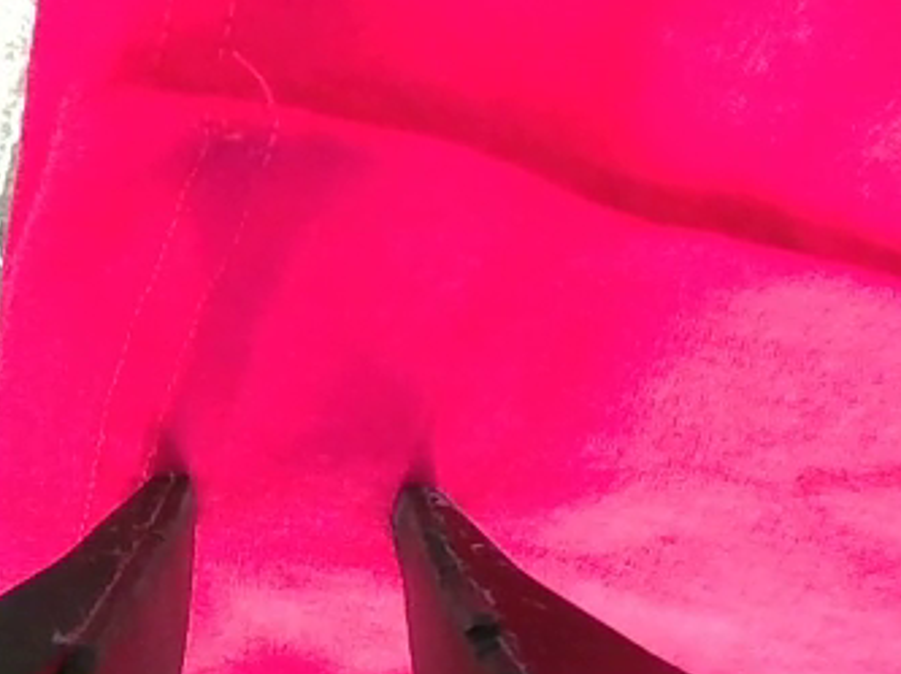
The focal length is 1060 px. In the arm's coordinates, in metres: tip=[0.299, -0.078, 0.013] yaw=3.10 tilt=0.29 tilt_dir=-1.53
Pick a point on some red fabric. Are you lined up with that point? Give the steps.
Red fabric: pixel (620, 120)
Going straight down, the gripper lands at: (297, 496)
Gap right in the picture ≈ 0.037 m
Gap up in the picture ≈ 0.057 m
Picture right, in the arm's axes = (cos(yaw), sin(yaw)) = (cos(3.10), sin(3.10)) = (-0.999, 0.042)
Picture up, in the arm's axes = (-sin(yaw), cos(yaw)) = (-0.042, -0.999)
Move = gap right × picture right + gap up × picture up = 0.037 × (-0.999, 0.042) + 0.057 × (-0.042, -0.999) = (-0.039, -0.055) m
Target = tip + move = (0.299, -0.078) + (-0.039, -0.055) = (0.260, -0.133) m
Length of the move = √((-0.039)² + (-0.055)²) = 0.067 m
Lined up (within 0.02 m)? 0.067 ≥ 0.02, so no
